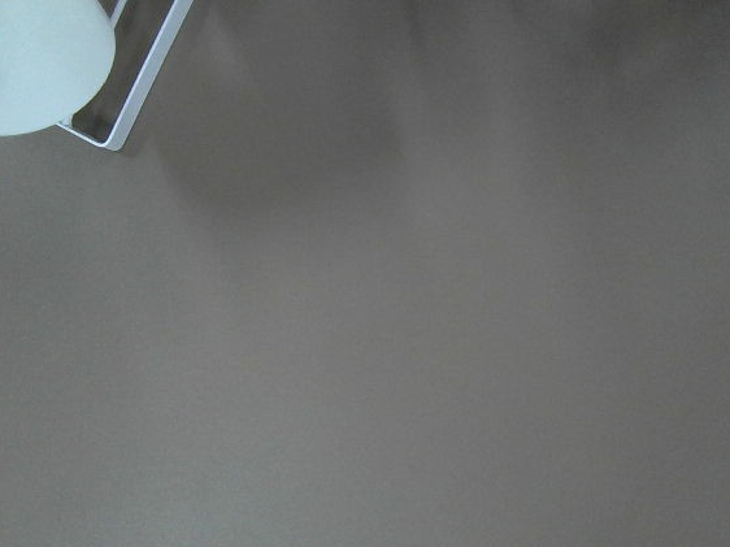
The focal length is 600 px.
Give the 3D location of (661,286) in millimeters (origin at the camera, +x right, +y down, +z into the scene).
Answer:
(144, 6, 294)

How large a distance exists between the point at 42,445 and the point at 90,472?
0.099 ft

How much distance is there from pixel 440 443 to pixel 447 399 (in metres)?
0.023

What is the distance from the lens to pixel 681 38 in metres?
0.284

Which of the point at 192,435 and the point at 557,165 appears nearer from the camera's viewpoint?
the point at 557,165

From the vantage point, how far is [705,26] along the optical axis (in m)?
0.282

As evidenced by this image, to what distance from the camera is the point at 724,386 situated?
295mm

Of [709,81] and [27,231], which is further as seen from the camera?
[27,231]

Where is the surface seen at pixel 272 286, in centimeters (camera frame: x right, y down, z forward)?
(-4.8, 0.7, 31.0)

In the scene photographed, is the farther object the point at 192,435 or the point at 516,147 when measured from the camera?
the point at 192,435

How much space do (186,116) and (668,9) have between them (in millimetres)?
240

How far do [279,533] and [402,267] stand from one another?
15.5 centimetres

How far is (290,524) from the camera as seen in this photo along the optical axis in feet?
1.045

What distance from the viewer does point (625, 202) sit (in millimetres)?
292

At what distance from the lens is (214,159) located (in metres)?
0.309

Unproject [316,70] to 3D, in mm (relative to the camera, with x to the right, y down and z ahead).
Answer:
(-24, -101, 302)

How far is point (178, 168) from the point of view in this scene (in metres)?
0.311

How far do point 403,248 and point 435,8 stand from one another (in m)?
0.118

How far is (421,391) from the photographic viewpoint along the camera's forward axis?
1.011ft

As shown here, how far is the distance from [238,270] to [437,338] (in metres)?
0.107

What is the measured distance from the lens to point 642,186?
29.1 cm
